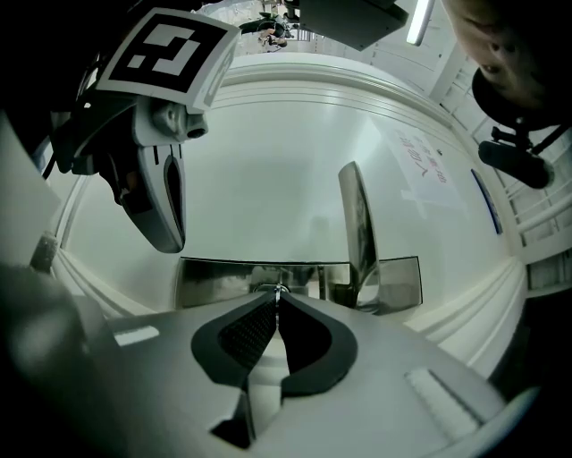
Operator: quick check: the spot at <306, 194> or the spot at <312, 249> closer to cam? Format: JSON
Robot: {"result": "spot at <312, 249>"}
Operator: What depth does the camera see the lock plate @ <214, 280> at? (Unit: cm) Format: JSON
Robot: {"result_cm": 14.1}
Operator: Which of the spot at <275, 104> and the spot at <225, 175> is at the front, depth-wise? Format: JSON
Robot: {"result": "spot at <225, 175>"}
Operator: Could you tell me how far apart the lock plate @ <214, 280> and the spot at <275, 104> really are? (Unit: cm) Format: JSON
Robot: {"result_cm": 44.0}
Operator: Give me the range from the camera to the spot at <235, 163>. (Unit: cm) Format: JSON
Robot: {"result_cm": 21.6}
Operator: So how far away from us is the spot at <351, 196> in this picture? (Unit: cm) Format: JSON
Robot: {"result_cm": 11.4}
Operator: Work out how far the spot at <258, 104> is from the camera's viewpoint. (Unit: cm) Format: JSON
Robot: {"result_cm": 30.5}
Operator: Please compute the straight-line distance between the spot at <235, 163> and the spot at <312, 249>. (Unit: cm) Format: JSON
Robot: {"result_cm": 19.1}
